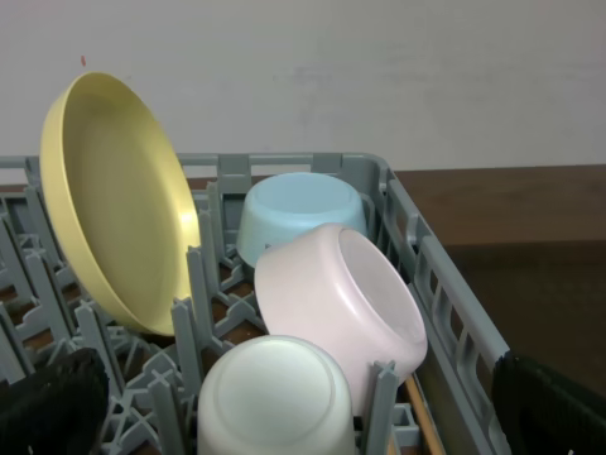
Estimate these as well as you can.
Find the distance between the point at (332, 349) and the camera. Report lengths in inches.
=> 8.1 in
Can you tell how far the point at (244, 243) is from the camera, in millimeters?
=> 344 mm
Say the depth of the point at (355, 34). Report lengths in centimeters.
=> 53.8 cm
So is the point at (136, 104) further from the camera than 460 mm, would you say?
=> no
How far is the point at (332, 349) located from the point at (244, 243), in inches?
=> 6.3 in
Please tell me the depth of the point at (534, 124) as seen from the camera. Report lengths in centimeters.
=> 63.3 cm
